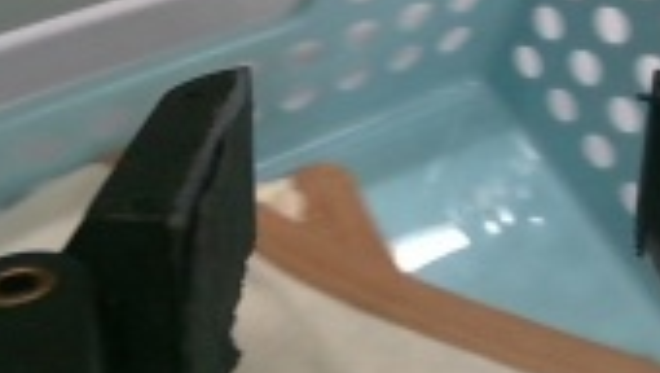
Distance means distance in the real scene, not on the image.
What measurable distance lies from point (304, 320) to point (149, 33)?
0.236 ft

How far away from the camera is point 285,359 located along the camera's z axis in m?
0.188

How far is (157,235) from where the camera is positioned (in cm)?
7.1

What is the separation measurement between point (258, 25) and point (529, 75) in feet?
0.254

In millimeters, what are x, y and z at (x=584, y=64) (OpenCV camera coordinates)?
(61, -29, 196)

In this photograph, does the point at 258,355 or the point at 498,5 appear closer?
the point at 258,355

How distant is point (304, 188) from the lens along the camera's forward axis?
0.708 ft

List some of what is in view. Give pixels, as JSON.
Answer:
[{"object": "tan band", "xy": [467, 316]}]

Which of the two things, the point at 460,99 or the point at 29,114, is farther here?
the point at 460,99

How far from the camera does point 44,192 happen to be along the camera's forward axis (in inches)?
7.21

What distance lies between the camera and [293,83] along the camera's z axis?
7.79 inches

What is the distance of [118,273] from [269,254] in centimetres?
13.2

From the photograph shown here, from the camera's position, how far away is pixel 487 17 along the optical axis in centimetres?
21.4

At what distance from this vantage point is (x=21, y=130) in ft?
0.548

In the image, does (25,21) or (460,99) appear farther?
(460,99)

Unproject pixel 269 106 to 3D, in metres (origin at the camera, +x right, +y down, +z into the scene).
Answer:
(-0.014, -0.019, 0.201)

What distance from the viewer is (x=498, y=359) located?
0.192 m
